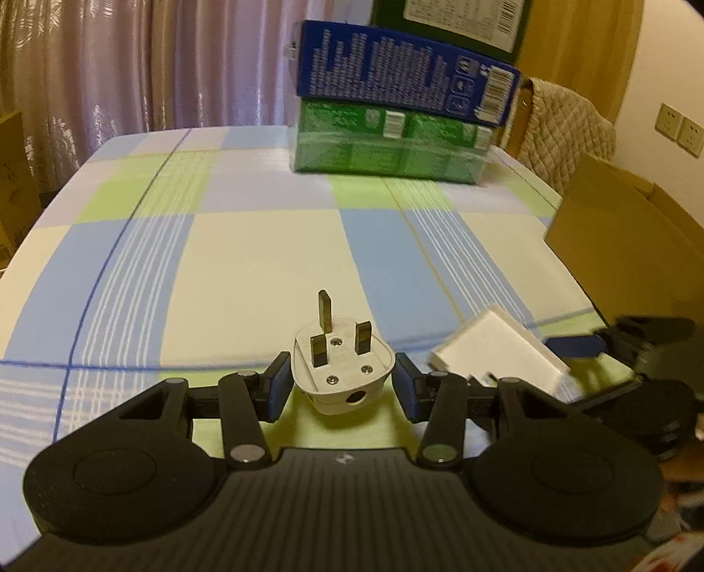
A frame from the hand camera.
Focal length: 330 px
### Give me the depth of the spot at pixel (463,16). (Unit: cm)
Maybe 26.9 centimeters.

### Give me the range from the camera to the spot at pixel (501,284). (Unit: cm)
Roughly 28.5 centimeters from the viewpoint.

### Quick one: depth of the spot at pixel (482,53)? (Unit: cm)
I'd say 30.5 centimeters.

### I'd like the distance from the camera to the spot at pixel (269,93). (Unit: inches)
Approximately 44.9 inches.

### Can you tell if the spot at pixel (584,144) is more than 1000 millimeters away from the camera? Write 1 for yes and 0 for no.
0

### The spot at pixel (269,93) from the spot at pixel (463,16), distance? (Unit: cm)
107.3 centimeters

